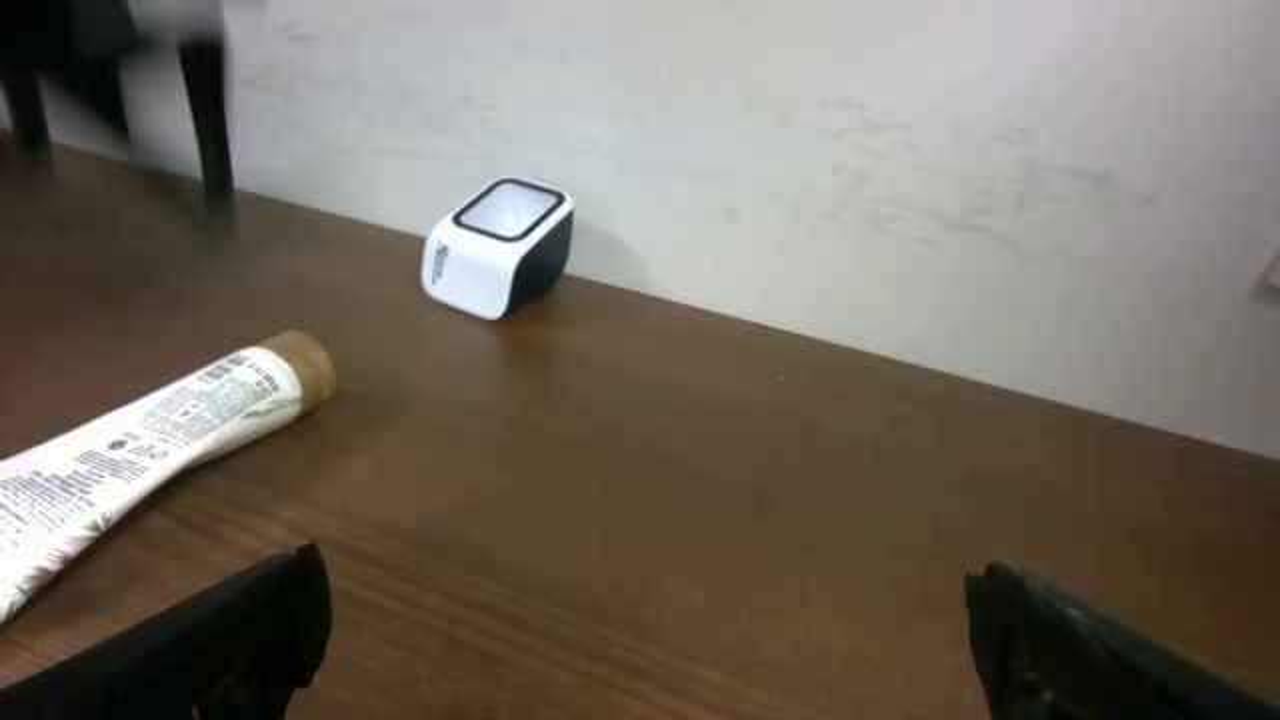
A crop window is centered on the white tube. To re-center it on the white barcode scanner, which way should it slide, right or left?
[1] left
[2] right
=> 2
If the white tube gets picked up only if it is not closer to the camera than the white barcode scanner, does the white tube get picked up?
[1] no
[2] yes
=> 1
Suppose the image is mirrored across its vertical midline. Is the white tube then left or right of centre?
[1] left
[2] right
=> 2
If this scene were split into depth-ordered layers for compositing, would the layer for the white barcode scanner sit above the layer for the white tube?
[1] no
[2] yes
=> 1
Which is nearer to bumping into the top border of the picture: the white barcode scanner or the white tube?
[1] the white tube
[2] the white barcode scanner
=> 2
